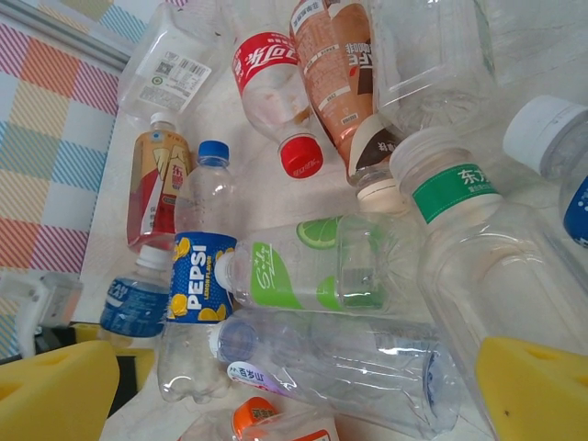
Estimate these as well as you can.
Find how much the blue-labelled bottle at (x=188, y=371) is above or below the end effector axis, per the wrist camera. Use metres. Digits only. Positive means up. -0.164
Along the gripper's pointing direction, how far is the fingertip plane from the blue-labelled bottle at (x=188, y=371)? Use metres. Digits only. 0.138
My fingers vs the blue-labelled bottle at (x=188, y=371): how far apart, left to right? Use metres. Digits only. Positive means right. -0.084
